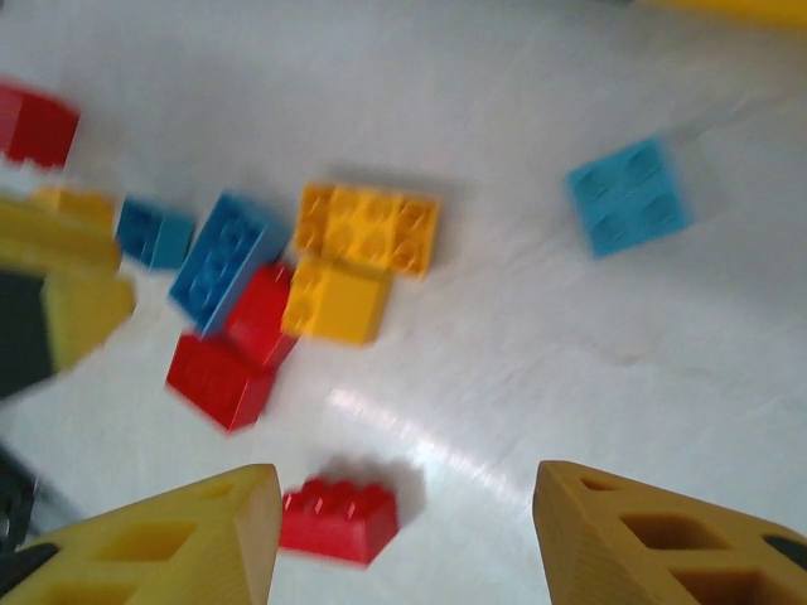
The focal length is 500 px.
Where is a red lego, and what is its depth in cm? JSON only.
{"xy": [343, 522], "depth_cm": 20.1}
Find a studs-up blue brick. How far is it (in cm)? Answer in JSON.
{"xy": [628, 201], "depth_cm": 16.3}
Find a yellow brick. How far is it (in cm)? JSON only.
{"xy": [337, 301], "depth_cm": 20.6}
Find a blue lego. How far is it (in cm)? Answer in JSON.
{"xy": [155, 233], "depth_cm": 26.3}
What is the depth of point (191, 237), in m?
0.269
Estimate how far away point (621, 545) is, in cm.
6.2
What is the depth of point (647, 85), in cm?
17.6
